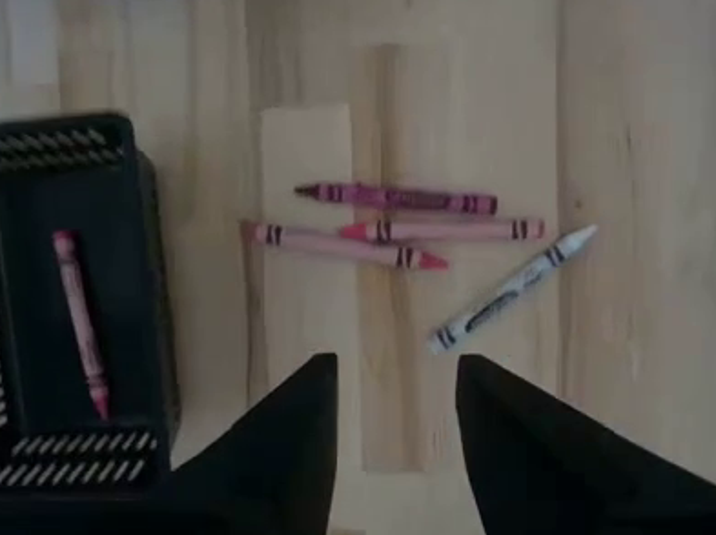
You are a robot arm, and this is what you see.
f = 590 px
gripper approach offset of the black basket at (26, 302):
170 millimeters
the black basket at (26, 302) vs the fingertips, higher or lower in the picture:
higher
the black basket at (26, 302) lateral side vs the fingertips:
left
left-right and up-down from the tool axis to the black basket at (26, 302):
left 173 millimeters, then down 54 millimeters
